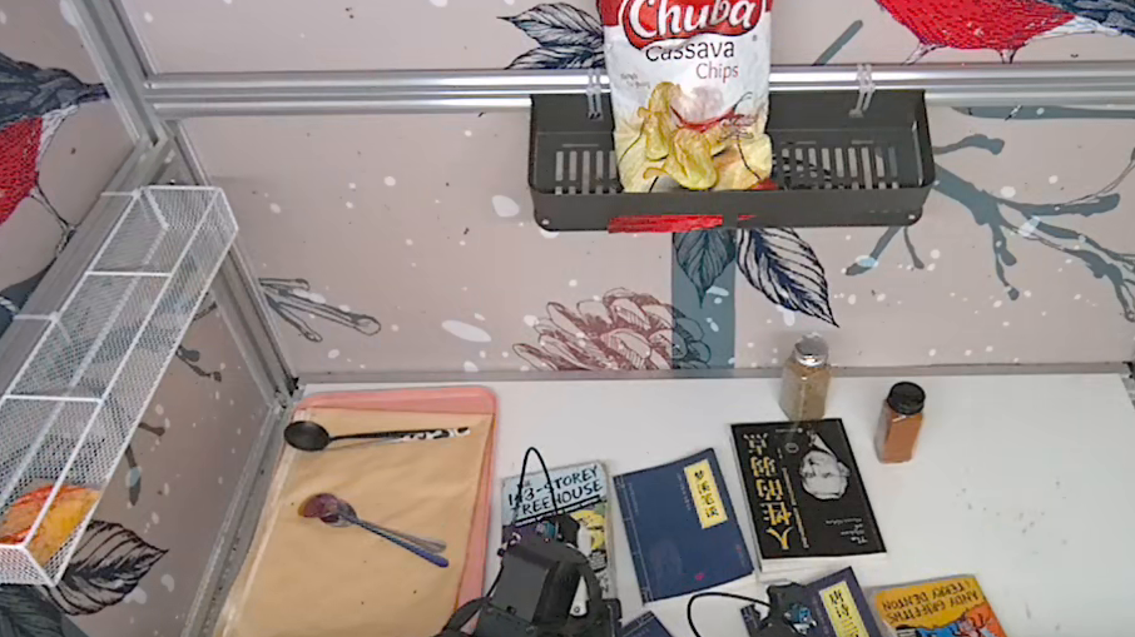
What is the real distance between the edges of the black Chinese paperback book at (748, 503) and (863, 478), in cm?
14.5
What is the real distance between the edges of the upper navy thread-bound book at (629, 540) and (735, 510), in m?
0.128
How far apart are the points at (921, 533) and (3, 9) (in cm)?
103.6
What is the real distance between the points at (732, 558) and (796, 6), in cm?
58.2
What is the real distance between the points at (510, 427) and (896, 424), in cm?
48.9
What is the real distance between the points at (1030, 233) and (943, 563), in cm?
44.5
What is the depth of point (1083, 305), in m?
1.230
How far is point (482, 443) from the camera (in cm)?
114.4
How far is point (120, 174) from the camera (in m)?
0.928
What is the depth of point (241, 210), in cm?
107.7
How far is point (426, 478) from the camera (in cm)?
111.4
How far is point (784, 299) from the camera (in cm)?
121.8
